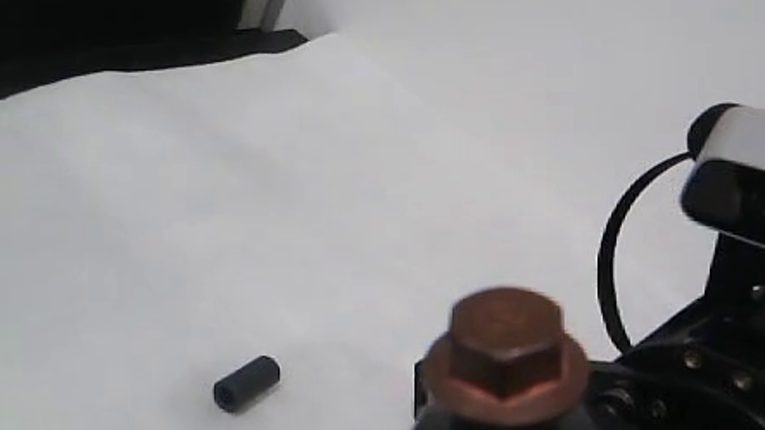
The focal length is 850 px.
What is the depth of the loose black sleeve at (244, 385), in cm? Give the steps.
Physical size ~ 3.5 cm
Opposite edges: (218, 403), (276, 366)
Size in pixels = sqrt((276 - 218)**2 + (403 - 366)**2) = 69 px
Depth = focal length * physical size / size in pixels = 850 * 3.5 / 69 = 43.1 cm
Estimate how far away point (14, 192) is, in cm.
48.3
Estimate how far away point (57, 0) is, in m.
0.612
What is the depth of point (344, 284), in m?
0.564
